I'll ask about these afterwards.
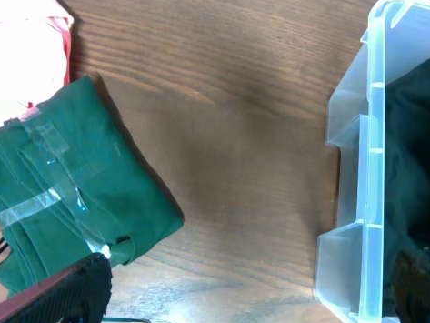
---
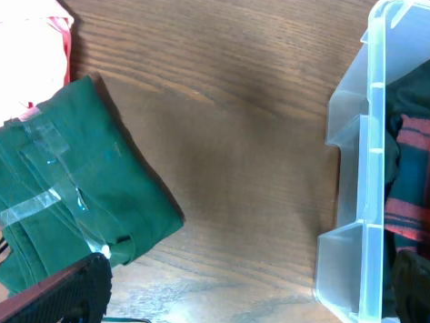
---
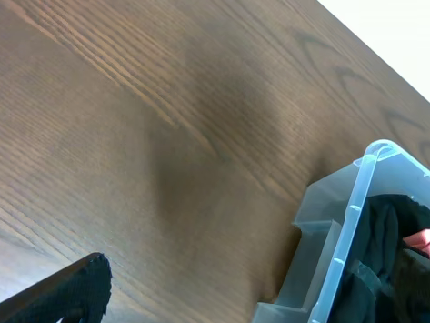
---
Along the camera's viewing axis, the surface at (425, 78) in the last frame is 48 centimeters out.
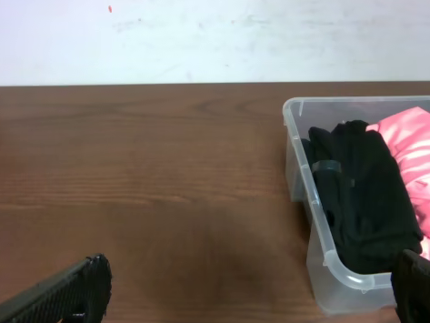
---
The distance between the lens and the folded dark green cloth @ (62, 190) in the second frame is 26 centimeters.
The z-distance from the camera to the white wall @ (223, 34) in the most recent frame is 62 centimeters.
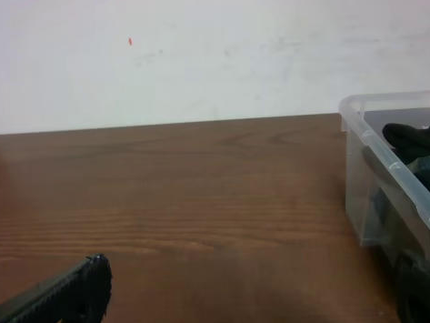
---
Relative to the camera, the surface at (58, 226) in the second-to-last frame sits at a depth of 45 centimeters.
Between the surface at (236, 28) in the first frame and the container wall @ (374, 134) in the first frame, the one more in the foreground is the container wall @ (374, 134) in the first frame.
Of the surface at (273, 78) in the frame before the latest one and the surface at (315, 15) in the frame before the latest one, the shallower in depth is the surface at (315, 15) in the frame before the latest one.
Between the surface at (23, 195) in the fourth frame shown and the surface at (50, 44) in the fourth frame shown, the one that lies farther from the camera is the surface at (50, 44) in the fourth frame shown.
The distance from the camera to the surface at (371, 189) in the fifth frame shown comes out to 25 centimeters.
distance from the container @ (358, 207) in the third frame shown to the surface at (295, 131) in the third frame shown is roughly 19 centimeters
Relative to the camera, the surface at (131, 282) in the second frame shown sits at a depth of 29 centimeters.
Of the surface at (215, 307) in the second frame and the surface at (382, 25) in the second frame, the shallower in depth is the surface at (382, 25) in the second frame.
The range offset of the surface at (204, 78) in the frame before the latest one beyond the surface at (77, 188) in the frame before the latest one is 20 centimeters.
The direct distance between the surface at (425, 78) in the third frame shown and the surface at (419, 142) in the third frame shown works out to 11 centimeters.
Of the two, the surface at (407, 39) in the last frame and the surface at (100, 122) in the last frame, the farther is the surface at (100, 122) in the last frame.
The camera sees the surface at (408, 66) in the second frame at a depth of 26 centimeters.
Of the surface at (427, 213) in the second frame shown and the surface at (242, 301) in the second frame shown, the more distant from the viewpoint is the surface at (242, 301) in the second frame shown.
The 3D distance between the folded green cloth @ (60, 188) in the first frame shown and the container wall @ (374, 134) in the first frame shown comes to 25 centimeters.
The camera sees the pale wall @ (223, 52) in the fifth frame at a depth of 55 centimeters.
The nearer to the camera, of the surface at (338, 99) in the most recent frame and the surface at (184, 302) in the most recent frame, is the surface at (184, 302) in the most recent frame.
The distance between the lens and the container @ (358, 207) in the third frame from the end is 25 centimeters.
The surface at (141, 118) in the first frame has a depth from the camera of 33 centimeters.
